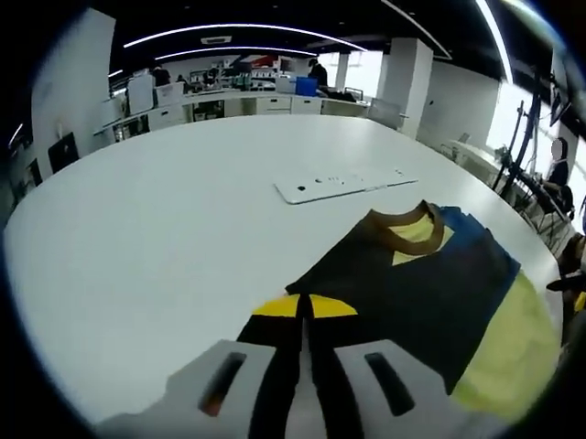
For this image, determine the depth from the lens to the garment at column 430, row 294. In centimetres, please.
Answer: 13.8 cm
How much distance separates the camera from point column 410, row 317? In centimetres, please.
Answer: 12.1 cm
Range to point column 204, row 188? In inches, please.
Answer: 9.6 in
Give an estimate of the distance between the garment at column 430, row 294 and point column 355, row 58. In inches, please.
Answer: 255.4 in
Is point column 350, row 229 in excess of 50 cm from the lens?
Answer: no
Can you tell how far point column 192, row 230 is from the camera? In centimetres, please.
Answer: 18.2 cm
